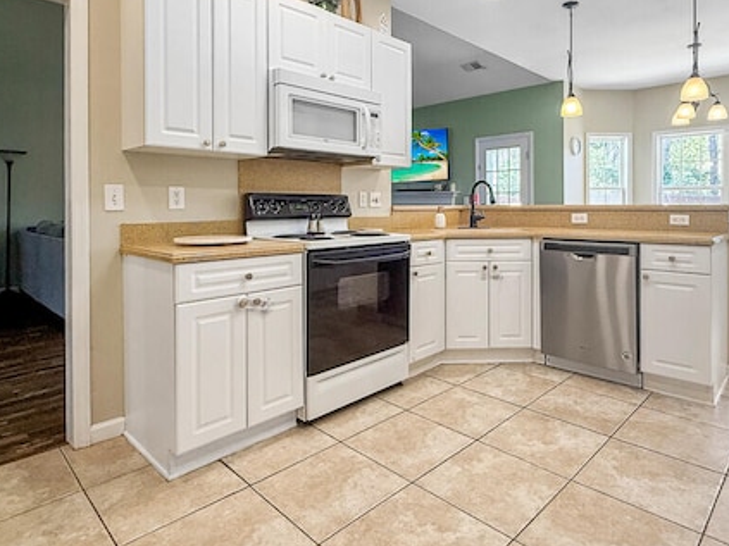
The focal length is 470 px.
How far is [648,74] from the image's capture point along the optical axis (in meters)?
5.38

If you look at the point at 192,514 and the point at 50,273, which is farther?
the point at 50,273

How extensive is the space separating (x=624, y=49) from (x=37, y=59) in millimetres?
6739

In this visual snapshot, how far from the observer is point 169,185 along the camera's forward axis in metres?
2.48

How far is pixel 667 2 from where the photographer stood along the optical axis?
133 inches

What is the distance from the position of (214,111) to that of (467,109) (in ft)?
17.2

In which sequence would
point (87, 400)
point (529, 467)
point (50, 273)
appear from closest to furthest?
point (529, 467) → point (87, 400) → point (50, 273)

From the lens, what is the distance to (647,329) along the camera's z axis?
2.59 m

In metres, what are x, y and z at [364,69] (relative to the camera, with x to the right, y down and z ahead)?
(0.01, -1.27, 2.87)

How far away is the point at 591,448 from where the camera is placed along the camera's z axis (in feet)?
6.81

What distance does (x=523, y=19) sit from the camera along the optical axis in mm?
3827

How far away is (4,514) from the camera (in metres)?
1.91

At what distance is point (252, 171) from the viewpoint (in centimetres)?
275

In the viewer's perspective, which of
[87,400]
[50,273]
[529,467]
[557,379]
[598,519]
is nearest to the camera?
[598,519]

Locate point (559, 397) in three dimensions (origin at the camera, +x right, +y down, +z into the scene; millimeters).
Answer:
(1101, 686, 2625)

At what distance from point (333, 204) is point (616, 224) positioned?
1971mm

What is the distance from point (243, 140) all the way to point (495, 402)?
191 centimetres

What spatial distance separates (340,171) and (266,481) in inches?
74.7

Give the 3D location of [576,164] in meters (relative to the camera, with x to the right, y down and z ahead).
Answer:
(2.87, -1.47, 6.00)

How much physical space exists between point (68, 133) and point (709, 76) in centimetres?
680

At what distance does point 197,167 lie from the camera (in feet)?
8.39

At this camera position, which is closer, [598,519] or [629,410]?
[598,519]

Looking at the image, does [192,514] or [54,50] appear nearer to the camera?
[192,514]
